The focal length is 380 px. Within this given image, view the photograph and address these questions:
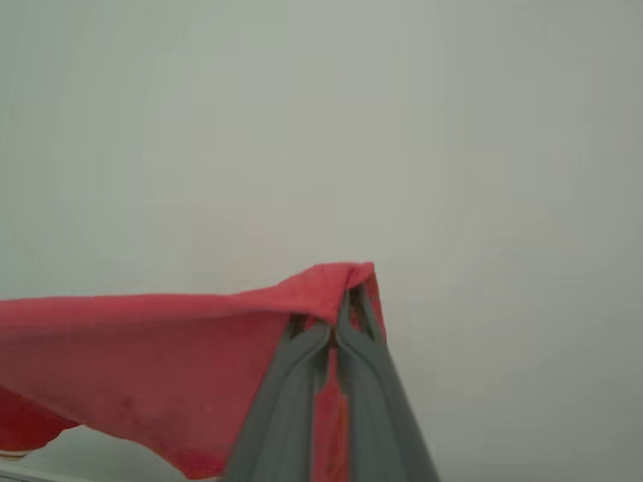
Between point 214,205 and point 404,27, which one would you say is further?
point 214,205

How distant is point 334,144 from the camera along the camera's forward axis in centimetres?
40.3

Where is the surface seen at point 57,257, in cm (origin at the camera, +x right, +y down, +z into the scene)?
(-33.4, 2.1, 47.7)

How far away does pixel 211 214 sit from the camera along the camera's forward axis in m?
0.442

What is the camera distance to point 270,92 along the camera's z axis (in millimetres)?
410

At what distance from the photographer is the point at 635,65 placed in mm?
336

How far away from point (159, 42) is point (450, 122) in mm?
331

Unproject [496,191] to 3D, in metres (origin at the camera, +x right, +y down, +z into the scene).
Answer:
(0.178, -0.051, 0.373)

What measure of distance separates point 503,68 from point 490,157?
0.281ft

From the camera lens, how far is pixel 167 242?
45.6 cm

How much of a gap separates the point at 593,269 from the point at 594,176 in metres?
0.095

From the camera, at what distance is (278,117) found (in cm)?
41.2

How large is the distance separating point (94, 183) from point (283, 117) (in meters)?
0.242

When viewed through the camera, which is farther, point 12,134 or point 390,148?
point 12,134

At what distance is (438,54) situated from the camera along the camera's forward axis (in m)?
0.375

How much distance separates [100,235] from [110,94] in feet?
0.544

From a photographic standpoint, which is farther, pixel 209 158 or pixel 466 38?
pixel 209 158

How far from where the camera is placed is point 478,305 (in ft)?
1.322

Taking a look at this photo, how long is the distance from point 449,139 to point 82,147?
0.419m

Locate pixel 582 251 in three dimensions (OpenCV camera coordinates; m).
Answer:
(0.266, 0.010, 0.363)

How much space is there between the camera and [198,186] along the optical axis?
438 millimetres
